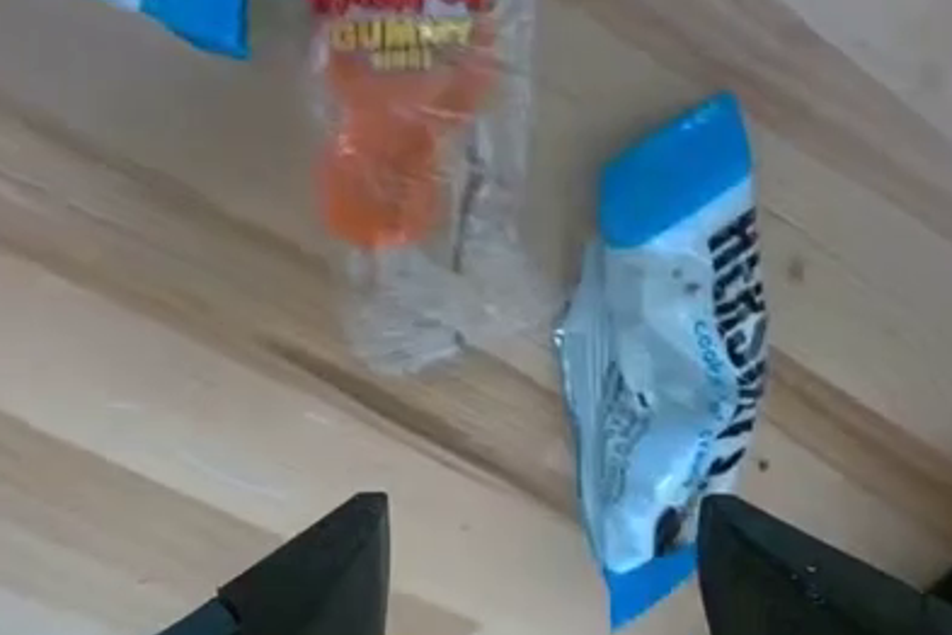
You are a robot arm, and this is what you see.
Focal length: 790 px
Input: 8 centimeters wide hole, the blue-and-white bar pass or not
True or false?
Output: True.
